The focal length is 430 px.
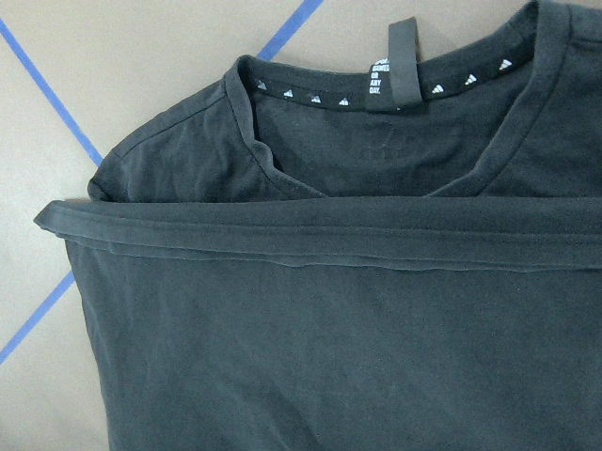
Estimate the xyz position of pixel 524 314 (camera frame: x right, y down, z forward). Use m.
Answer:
(0.132, 0.054, 0.259)

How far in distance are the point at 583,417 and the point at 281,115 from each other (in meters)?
0.265

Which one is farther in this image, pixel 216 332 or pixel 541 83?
pixel 216 332

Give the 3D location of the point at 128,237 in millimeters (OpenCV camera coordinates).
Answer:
(-139, 10, 347)

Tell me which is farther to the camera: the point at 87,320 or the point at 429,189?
the point at 87,320

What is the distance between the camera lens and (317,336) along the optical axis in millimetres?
311

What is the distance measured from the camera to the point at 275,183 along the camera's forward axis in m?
0.305

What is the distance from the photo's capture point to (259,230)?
0.303 m

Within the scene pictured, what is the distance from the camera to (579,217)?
233mm

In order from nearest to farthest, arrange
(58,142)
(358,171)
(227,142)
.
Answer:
(358,171) → (227,142) → (58,142)

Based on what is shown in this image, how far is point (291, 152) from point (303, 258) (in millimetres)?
74

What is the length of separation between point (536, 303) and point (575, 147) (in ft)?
0.302

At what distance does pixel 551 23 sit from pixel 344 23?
4.63 inches

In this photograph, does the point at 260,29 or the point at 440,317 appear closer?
the point at 440,317

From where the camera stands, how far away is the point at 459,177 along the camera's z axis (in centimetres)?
26.3

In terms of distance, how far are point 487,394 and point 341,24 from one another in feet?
0.826

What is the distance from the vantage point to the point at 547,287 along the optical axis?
252 millimetres

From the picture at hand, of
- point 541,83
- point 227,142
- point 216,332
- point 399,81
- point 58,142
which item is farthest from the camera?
point 58,142

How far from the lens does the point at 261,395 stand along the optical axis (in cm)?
33.9

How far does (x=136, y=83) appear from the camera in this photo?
34.6 cm

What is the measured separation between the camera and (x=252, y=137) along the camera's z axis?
0.997 ft

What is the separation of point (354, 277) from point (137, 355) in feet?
0.708

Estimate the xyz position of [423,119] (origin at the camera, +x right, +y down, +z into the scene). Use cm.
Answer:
(7.4, -6.4, 26.5)
